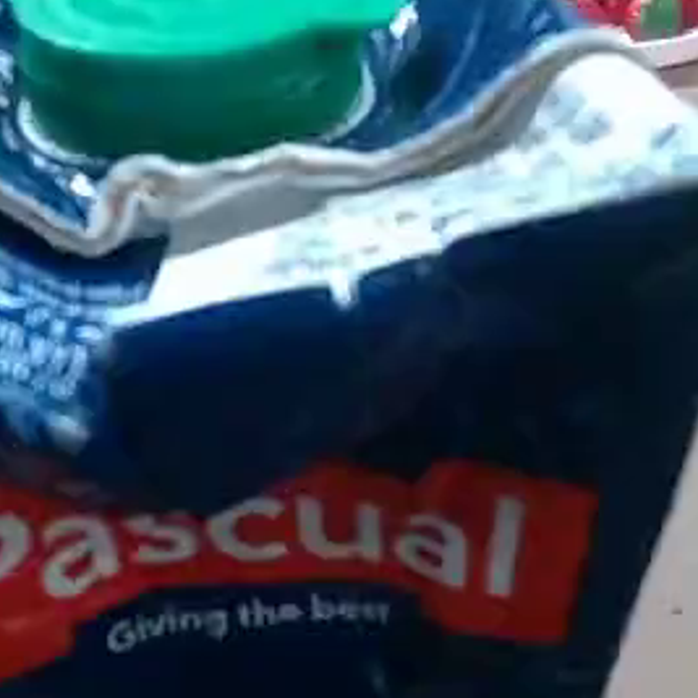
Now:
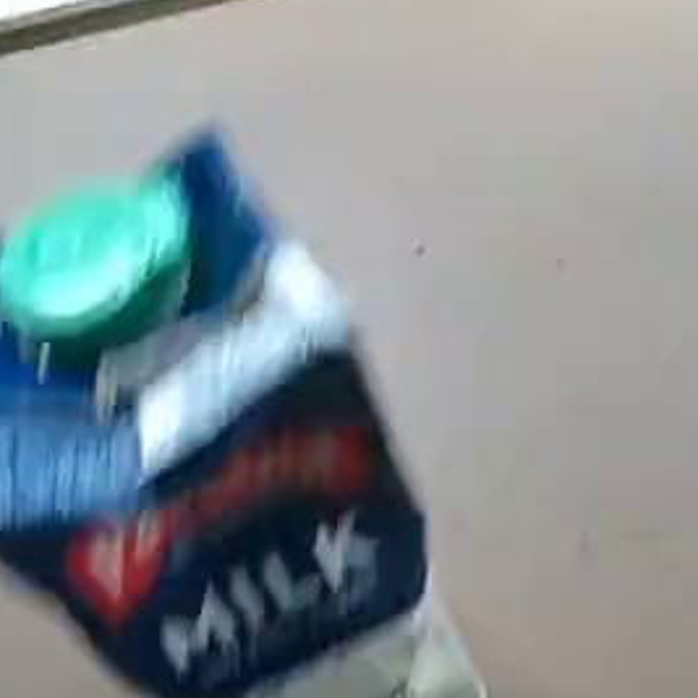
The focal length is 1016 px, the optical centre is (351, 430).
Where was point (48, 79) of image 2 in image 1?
hidden
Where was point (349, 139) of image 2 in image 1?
hidden
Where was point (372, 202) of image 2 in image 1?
hidden
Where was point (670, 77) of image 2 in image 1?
out of view
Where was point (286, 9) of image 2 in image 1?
hidden
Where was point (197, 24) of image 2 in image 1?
hidden
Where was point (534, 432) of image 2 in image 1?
out of view
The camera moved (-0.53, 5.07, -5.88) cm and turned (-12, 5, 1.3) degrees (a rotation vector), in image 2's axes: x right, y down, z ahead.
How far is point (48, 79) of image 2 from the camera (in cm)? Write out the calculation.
Match in image 1: hidden, so can't triangulate
Estimated depth ≈ 51.0 cm
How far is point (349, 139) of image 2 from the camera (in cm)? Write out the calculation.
Match in image 1: hidden, so can't triangulate
Estimated depth ≈ 45.3 cm
